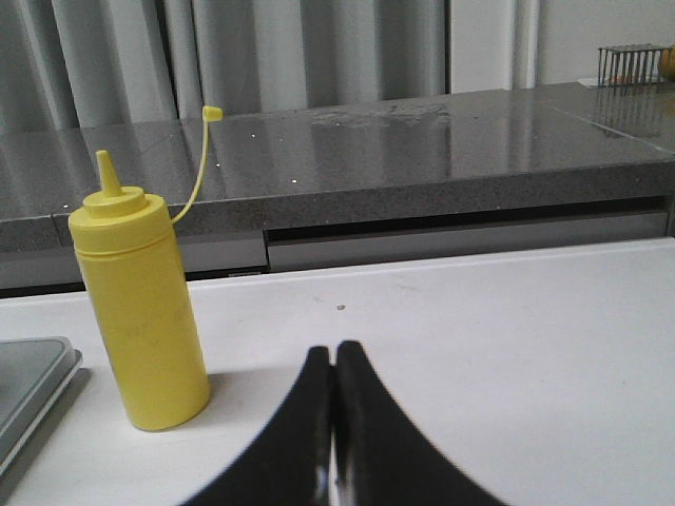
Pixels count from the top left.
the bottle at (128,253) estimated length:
20.3 cm
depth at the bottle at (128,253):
33.1 cm
